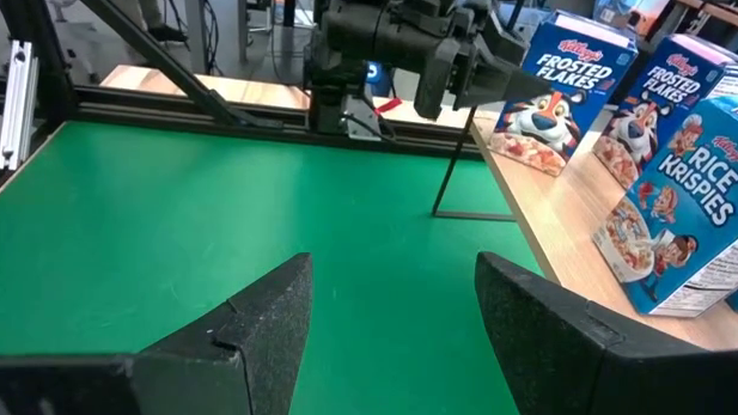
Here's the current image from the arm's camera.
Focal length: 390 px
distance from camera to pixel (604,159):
396 millimeters
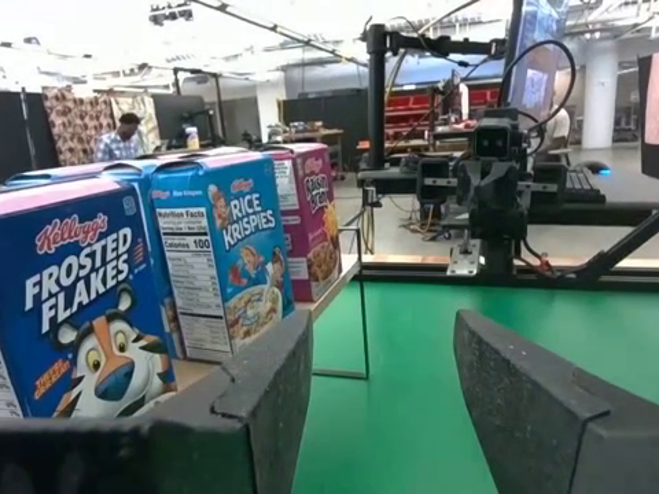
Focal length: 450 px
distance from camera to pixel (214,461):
48 millimeters
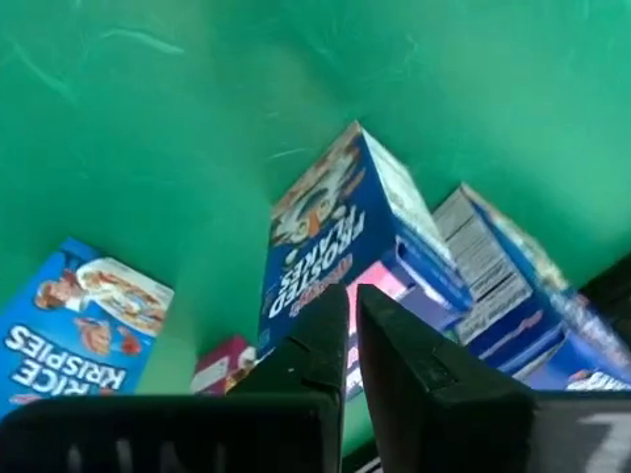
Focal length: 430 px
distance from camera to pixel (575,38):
214 millimeters
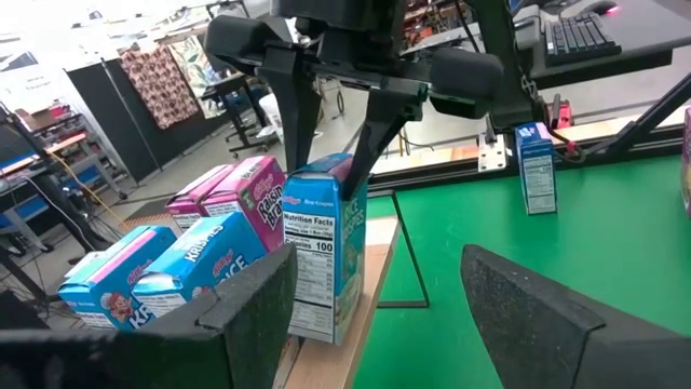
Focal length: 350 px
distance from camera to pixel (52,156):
2583 millimeters
